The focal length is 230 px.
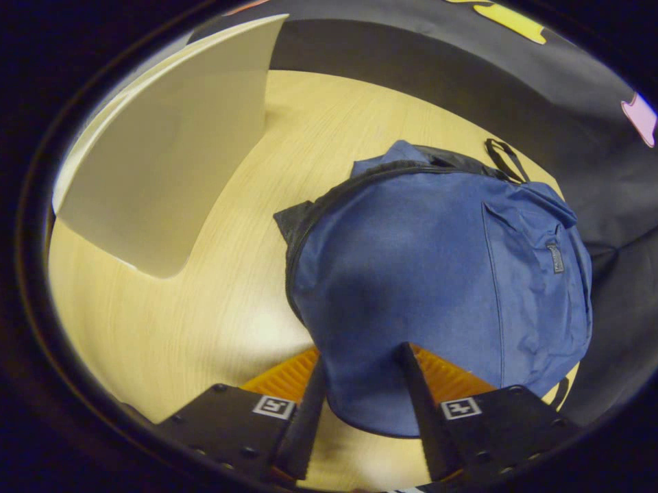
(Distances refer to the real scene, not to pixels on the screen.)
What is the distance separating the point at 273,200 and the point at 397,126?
25.6cm

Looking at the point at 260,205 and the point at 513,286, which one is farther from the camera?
the point at 260,205

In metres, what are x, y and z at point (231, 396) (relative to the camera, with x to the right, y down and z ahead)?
(-0.043, 0.064, 0.063)

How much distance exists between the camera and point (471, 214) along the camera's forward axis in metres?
0.187

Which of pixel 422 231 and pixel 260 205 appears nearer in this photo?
pixel 422 231

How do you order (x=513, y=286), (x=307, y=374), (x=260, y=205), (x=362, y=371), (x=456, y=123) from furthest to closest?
1. (x=456, y=123)
2. (x=260, y=205)
3. (x=513, y=286)
4. (x=362, y=371)
5. (x=307, y=374)

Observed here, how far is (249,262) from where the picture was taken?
0.678 feet

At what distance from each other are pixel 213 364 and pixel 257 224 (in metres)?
0.163

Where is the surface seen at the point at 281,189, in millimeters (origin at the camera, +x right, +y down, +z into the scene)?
(-55, -73, 244)

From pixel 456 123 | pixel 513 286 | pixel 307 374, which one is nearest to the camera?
pixel 307 374

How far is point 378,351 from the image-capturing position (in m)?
0.135

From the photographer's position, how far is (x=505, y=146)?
0.344 m

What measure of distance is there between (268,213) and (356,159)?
137 mm

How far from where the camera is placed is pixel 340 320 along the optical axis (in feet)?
0.486

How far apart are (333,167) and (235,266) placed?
170 millimetres

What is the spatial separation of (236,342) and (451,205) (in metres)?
0.245

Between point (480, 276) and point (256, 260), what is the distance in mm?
206

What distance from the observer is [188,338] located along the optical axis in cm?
16.9

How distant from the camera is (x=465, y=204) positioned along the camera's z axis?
0.625 feet

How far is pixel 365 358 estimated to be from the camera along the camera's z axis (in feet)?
0.436

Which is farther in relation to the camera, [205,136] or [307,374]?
[205,136]

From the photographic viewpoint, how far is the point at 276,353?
0.569ft

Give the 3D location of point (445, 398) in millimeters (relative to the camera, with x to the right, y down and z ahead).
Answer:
(46, 71, 63)
